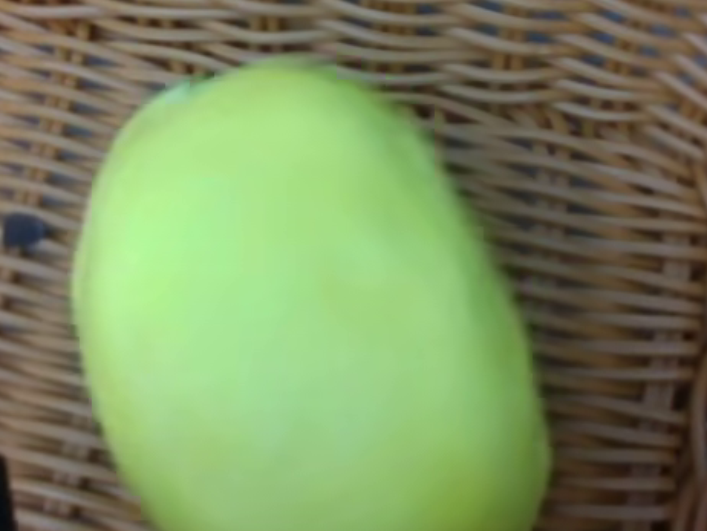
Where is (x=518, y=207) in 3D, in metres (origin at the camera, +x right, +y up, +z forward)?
(0.034, 0.012, 0.191)

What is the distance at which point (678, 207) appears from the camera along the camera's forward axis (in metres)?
0.190

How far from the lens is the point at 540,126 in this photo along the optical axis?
7.76 inches

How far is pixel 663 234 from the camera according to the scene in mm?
191

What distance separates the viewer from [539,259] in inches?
7.43

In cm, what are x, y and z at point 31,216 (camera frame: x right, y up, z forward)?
(-6.7, 1.0, 19.2)

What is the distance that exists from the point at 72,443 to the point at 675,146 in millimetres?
136

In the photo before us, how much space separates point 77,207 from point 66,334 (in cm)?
2.7

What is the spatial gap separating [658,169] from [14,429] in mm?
141

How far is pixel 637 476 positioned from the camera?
0.586ft

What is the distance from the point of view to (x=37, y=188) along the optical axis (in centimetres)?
19.4

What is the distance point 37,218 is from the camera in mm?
192

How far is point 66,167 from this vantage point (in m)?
0.194

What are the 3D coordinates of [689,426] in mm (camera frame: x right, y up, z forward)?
(65, -31, 181)

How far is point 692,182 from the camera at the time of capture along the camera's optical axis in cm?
19.4

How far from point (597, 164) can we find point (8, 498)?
13.2 centimetres

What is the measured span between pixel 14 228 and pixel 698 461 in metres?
0.144
